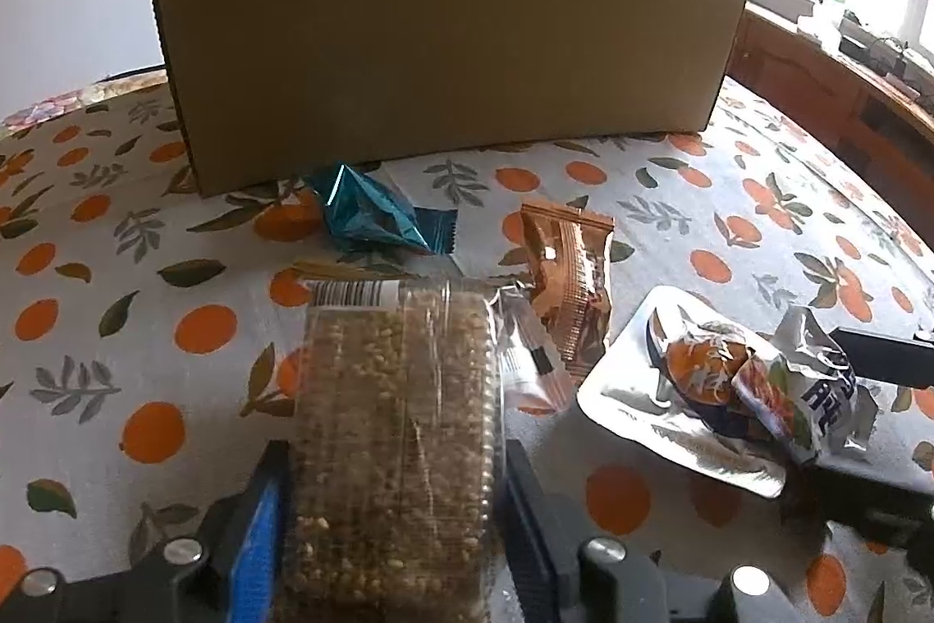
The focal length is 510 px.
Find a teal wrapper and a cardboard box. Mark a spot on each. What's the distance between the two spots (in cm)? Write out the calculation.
Teal wrapper: pixel (361, 212), depth ≈ 17.0 cm
Cardboard box: pixel (329, 27), depth ≈ 16.1 cm
Gap in the image plane ≈ 7.1 cm
Depth gap = 17.0 − 16.1 = 0.9 cm
Distance = √(gap in the image plane² + depth gap²) = √(7.1² + 0.9²) = 7.2 cm
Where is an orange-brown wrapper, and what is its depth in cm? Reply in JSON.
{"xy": [566, 241], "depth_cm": 16.1}
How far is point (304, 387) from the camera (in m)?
0.107
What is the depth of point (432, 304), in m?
0.114
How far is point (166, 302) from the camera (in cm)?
16.3
